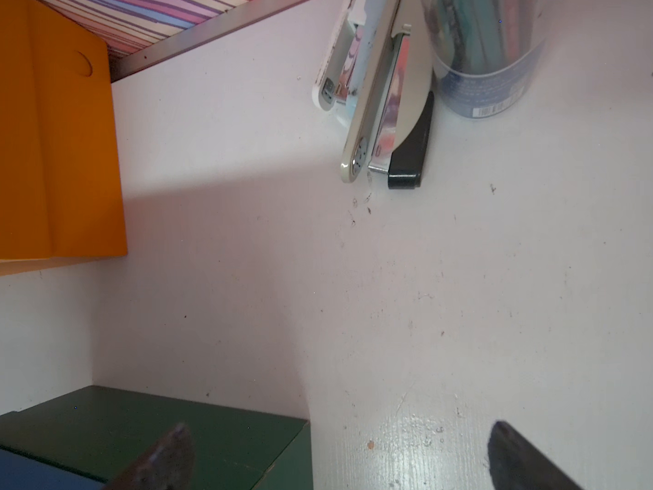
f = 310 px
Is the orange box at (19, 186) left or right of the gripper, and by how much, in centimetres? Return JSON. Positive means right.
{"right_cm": -31.7}

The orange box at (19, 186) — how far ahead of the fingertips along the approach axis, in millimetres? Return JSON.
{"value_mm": 233}

